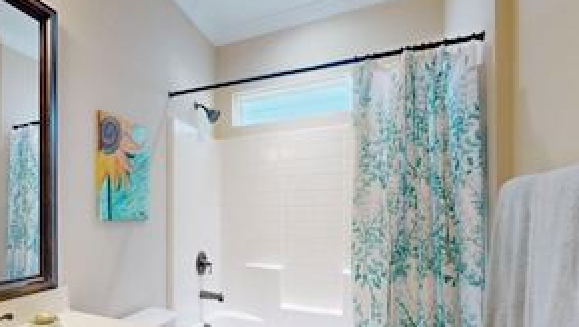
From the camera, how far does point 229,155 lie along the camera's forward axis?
2893mm

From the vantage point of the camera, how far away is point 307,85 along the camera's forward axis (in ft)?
9.35

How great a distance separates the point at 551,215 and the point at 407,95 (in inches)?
35.5

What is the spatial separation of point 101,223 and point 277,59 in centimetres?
183

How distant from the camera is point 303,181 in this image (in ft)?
9.06

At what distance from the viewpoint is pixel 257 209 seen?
280 cm

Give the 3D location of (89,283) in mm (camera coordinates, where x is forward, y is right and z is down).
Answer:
(1363, -822, 492)

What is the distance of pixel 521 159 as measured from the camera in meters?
1.59

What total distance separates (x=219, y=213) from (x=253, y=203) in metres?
0.26

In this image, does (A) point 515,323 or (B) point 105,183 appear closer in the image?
(A) point 515,323

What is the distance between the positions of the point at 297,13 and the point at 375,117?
1206mm

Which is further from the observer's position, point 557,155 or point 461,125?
point 461,125

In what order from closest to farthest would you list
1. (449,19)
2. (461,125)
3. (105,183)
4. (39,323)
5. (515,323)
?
(39,323) < (515,323) < (105,183) < (461,125) < (449,19)

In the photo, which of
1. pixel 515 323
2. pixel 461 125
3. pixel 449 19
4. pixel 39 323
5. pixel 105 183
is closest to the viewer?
pixel 39 323

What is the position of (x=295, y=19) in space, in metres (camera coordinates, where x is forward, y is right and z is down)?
(2.86, -0.05, -0.93)

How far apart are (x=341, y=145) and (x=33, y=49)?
194cm

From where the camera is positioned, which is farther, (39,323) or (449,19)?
(449,19)

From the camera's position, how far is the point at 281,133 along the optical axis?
111 inches

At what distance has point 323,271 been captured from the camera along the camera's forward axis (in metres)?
2.65

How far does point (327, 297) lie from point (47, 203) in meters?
1.94

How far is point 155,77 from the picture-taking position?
205cm

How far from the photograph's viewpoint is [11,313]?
0.94 m

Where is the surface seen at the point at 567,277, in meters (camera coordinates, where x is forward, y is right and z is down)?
(1.00, 0.53, 0.25)
